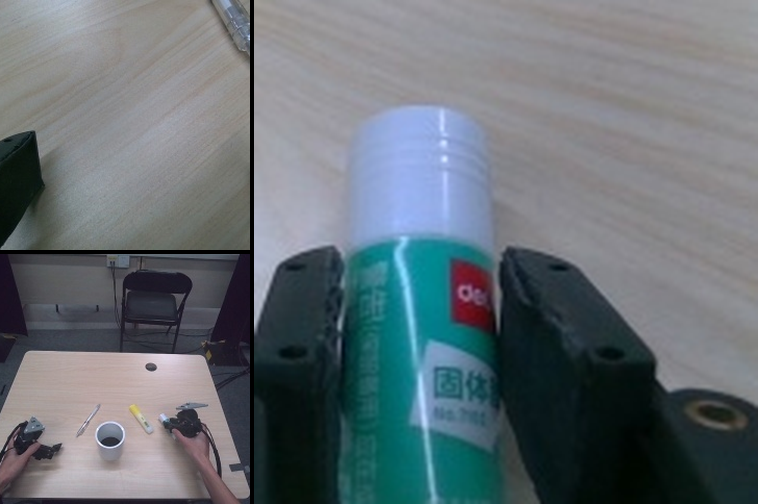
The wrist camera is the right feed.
Q1. For the green glue stick at (420,197) and the surface at (292,1), whose distance to the camera is larger?
A1. the surface at (292,1)

Q2. how far the green glue stick at (420,197) from the surface at (398,446)
A2. approx. 3.6 cm

Q3. Tell me how far into the scene the surface at (398,446) sits, measured from the camera.
A3. approx. 8.1 cm

